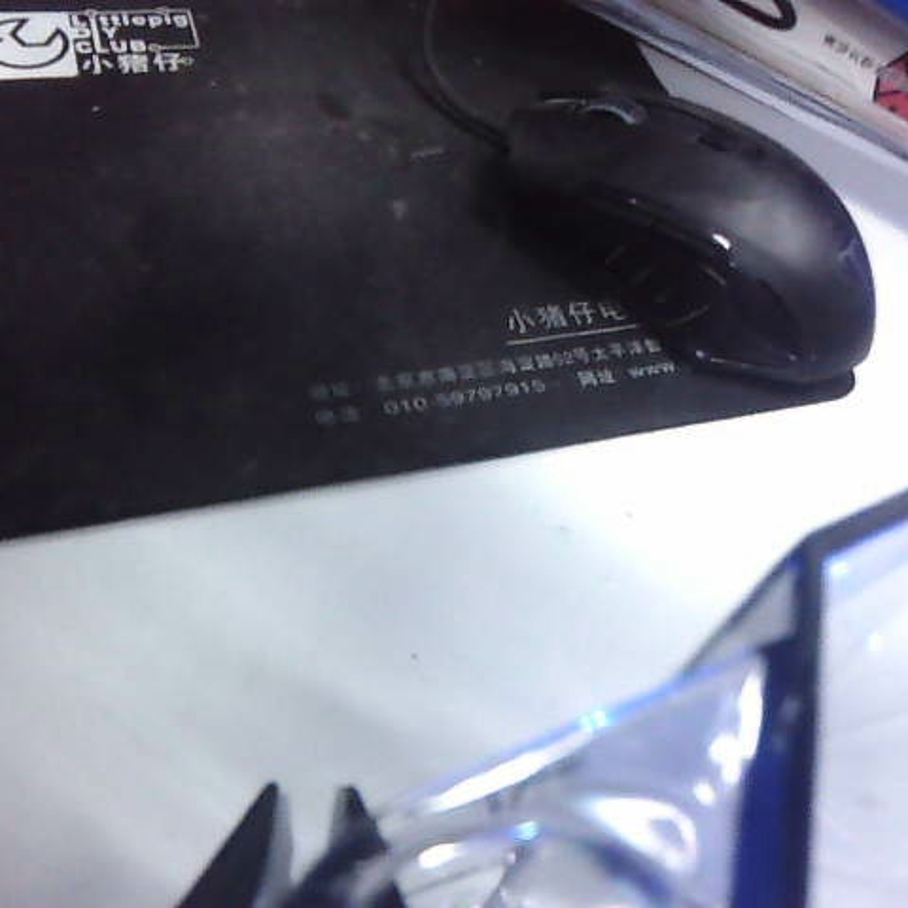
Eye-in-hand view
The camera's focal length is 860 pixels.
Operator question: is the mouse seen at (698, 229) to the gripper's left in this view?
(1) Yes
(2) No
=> (2) No
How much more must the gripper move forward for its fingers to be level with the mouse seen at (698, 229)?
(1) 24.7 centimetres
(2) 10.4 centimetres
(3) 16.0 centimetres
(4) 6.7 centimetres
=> (3) 16.0 centimetres
